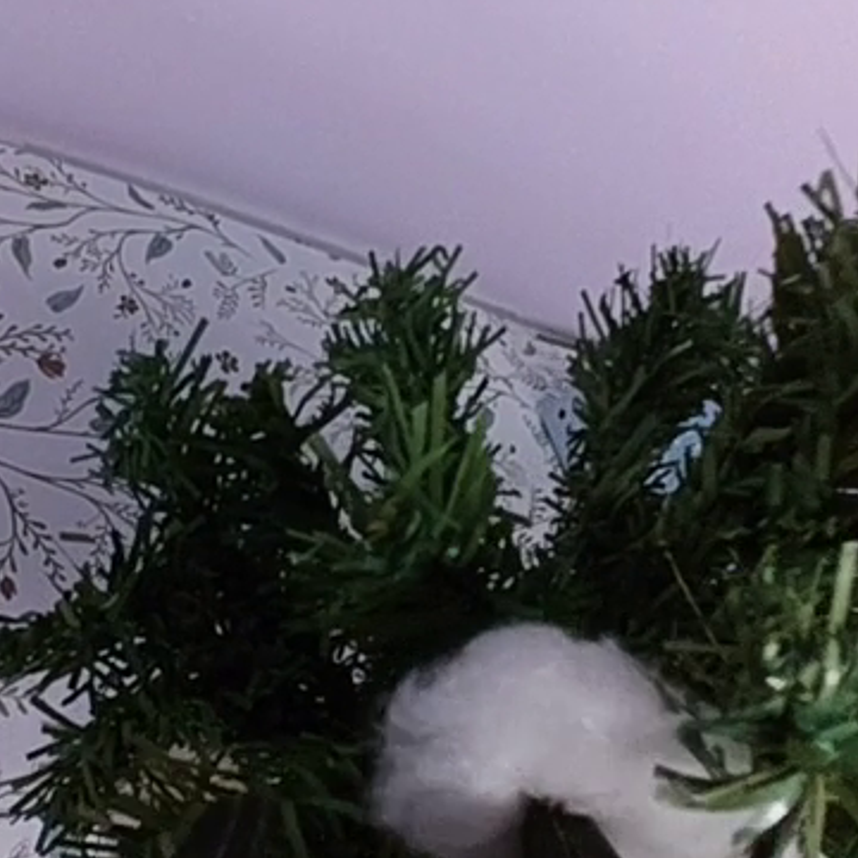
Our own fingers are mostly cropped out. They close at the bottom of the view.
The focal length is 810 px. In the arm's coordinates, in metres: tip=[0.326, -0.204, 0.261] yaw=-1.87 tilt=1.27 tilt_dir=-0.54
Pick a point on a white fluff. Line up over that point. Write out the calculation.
White fluff: pixel (539, 713)
Spot straight below the gripper: (395, 833)
Gap right in the image ~ 0.009 m
Gap up in the image ~ 0.013 m
Image right, in the arm's axes = (cos(yaw), sin(yaw)) = (cos(-1.87), sin(-1.87)) = (-0.295, -0.956)
Image up, in the arm's axes = (-sin(yaw), cos(yaw)) = (0.956, -0.295)
Move = gap right * image right + gap up * image up = 0.009 * (-0.295, -0.956) + 0.013 * (0.956, -0.295) = (0.010, -0.012) m
Goal = tip + move = (0.326, -0.204) + (0.010, -0.012) = (0.336, -0.216) m
Length of the move = sqrt(0.010**2 + (-0.012)**2) = 0.016 m
Lined up before moving (within 0.02 m)? 0.016 < 0.02, so yes
